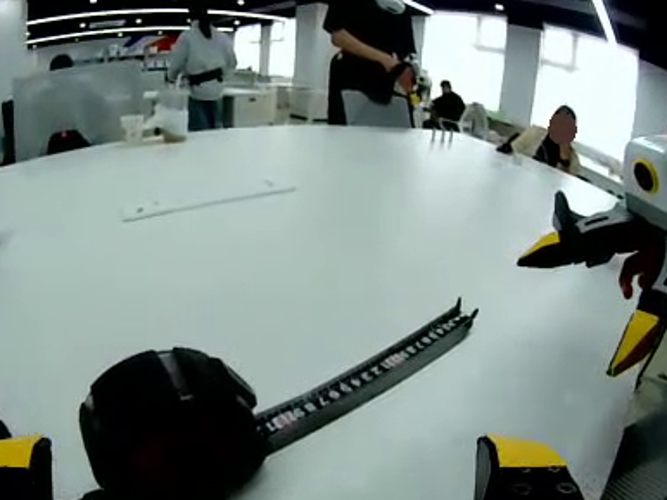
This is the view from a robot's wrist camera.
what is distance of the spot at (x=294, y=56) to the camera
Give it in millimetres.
5845 millimeters
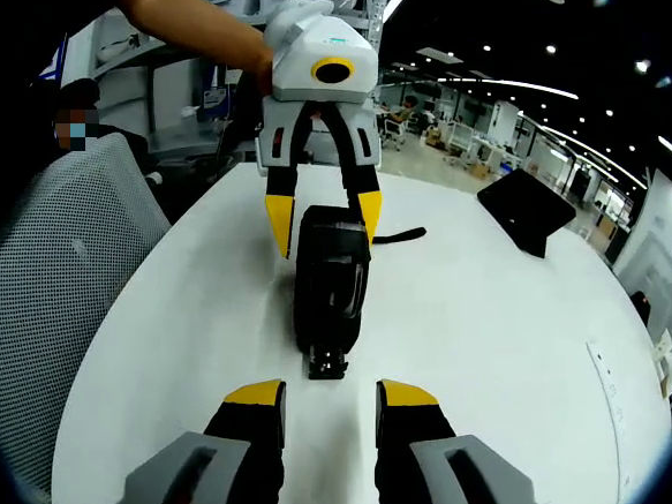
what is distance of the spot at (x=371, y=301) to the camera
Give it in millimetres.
213 millimeters
